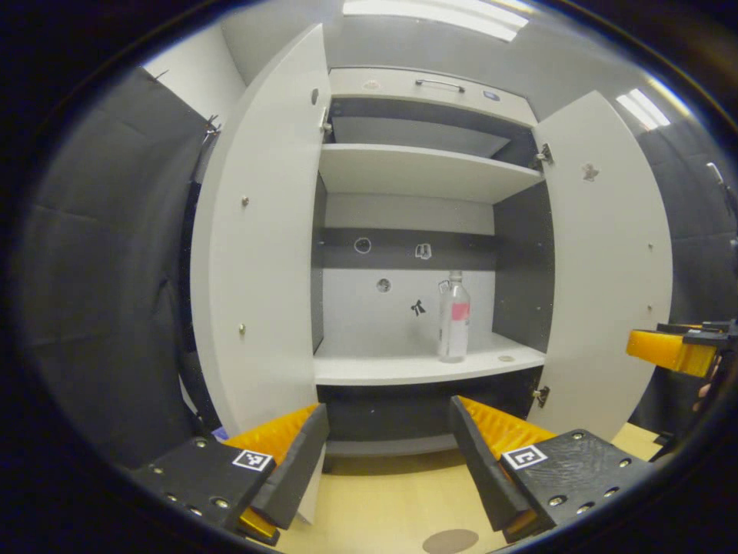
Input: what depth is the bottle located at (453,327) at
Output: Approximately 44.2 cm.
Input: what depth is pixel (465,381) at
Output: Approximately 63.3 cm.
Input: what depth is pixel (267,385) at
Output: Approximately 18.9 cm.
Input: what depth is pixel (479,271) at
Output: Approximately 66.4 cm.
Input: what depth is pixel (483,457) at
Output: Approximately 7.1 cm.
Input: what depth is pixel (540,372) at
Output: Approximately 40.5 cm.
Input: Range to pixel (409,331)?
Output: Approximately 65.8 cm.
